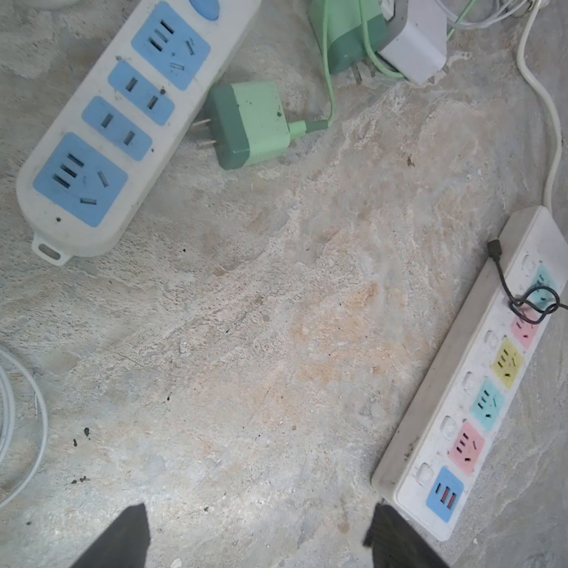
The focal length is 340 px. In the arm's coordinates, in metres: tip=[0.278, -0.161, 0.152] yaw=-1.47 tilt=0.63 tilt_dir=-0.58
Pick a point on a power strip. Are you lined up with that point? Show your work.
Power strip: at (90, 171)
Going straight down, the gripper lands at: (171, 406)
Offset right in the picture ≈ -0.046 m
Offset up in the picture ≈ 0.123 m
Picture right, in the arm's axes = (cos(yaw), sin(yaw)) = (cos(-1.47), sin(-1.47)) = (0.101, -0.995)
Picture up, in the arm's axes = (-sin(yaw), cos(yaw)) = (0.995, 0.101)
Move = offset right * picture right + offset up * picture up = -0.046 * (0.101, -0.995) + 0.123 * (0.995, 0.101) = (0.118, 0.058) m
New position = tip + move = (0.278, -0.161) + (0.118, 0.058) = (0.396, -0.103) m
Distance to move = sqrt(0.118^2 + 0.058^2) = 0.131 m
Lined up (within 0.02 m)? 0.131 >= 0.02, so no
